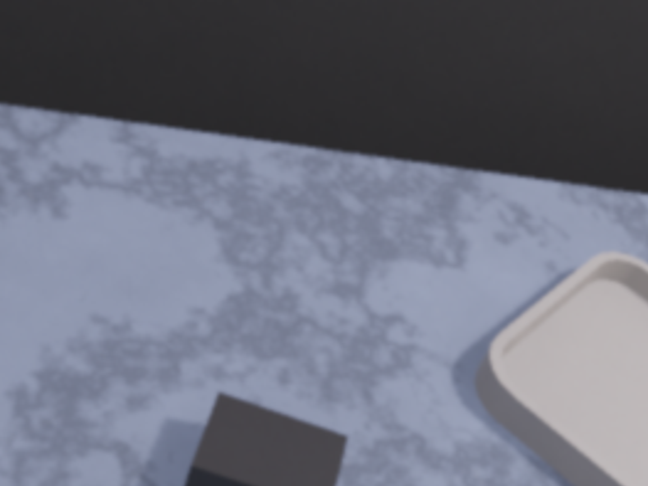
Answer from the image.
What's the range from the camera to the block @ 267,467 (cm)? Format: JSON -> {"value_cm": 34.9}
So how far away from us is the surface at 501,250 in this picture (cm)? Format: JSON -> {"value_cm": 50.9}
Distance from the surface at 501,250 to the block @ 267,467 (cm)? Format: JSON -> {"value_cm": 20.6}
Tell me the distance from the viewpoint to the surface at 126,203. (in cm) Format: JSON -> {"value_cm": 45.7}
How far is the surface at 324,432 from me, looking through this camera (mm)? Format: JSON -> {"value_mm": 367}
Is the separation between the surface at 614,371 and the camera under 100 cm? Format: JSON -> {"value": true}
